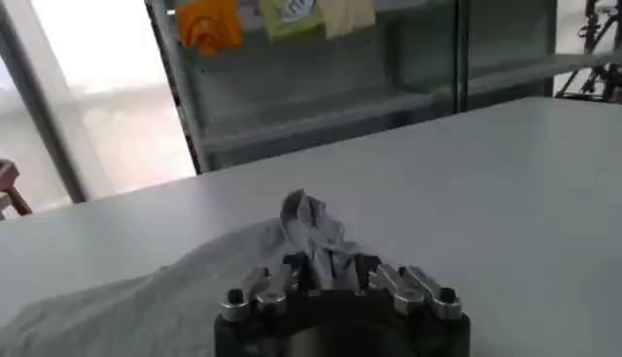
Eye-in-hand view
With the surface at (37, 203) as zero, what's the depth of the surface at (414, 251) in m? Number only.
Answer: -1.31
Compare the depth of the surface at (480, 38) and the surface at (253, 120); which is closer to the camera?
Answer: surface at (253, 120)
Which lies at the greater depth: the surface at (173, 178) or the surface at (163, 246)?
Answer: surface at (173, 178)
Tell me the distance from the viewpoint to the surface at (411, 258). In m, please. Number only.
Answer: 0.28
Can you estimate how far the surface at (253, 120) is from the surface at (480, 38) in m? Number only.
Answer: 1.26
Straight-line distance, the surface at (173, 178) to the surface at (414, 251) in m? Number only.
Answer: 1.59
